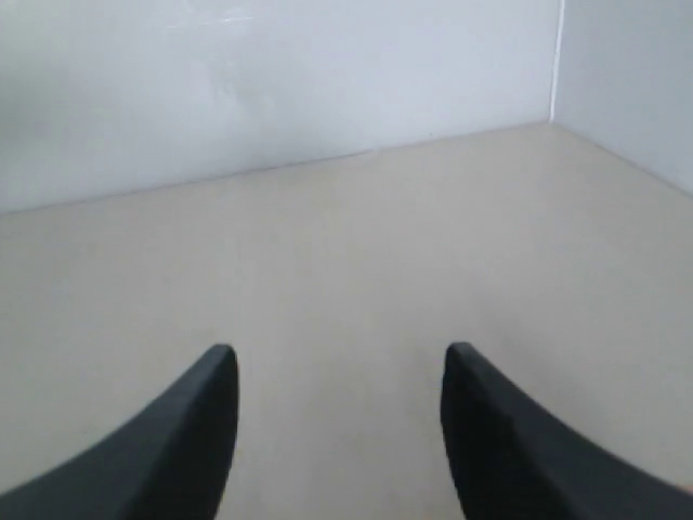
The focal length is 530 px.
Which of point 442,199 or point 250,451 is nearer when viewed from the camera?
point 250,451

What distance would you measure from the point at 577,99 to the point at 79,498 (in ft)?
2.03

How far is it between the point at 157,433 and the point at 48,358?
334 mm

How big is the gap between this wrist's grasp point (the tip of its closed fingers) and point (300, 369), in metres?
0.22

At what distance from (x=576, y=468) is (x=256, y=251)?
1.292ft

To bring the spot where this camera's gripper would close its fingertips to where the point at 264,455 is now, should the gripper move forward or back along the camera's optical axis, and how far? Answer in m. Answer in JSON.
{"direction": "forward", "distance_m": 0.159}

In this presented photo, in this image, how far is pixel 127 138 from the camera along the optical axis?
1.805ft

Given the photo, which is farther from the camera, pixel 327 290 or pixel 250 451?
pixel 327 290

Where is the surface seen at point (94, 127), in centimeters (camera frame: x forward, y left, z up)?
(53.8, 25.0, 11.1)

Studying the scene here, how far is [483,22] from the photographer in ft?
1.84

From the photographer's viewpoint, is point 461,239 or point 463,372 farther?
point 461,239

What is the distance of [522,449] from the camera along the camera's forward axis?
0.08m

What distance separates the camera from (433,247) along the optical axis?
43.1cm

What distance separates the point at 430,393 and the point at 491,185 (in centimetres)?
26.7

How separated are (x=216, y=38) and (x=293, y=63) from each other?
0.258 ft

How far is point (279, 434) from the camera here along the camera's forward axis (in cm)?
29.0

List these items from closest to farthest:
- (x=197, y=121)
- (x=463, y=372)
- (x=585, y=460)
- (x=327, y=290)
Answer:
(x=585, y=460) < (x=463, y=372) < (x=327, y=290) < (x=197, y=121)

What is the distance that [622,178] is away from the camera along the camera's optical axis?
0.50 metres

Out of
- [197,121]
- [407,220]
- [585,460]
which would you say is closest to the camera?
[585,460]

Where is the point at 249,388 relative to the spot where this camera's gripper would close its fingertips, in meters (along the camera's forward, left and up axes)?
(0.200, 0.056, -0.058)

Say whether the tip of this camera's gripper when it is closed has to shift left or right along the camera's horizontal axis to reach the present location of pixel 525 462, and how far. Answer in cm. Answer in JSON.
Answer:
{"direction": "right", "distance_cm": 2.5}

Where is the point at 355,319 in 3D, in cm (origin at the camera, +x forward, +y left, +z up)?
(36.4, -0.7, -5.5)

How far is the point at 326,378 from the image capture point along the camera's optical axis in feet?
1.05

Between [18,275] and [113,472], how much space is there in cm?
45.5

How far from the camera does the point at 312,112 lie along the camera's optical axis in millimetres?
575

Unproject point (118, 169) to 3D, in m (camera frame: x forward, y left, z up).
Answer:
(0.565, 0.238, 0.072)

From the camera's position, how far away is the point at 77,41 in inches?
19.48
